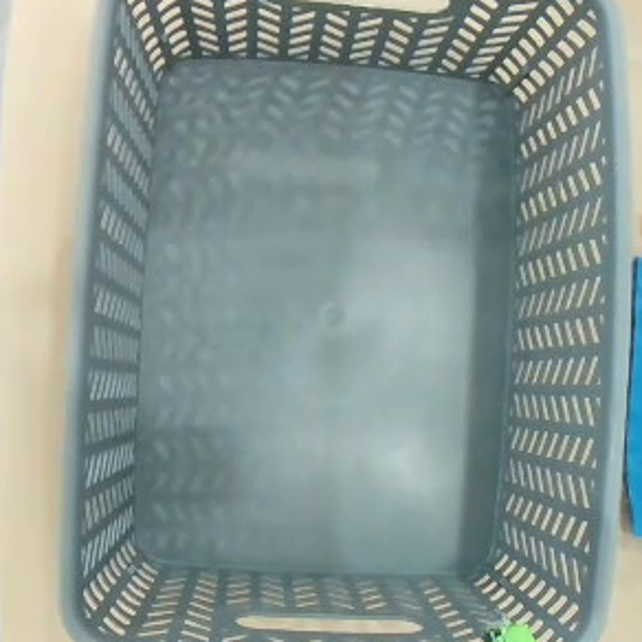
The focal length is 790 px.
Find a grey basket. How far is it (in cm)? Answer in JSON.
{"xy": [355, 322], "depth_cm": 42.1}
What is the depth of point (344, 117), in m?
0.414
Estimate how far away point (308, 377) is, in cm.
42.1
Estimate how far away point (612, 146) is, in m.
0.300
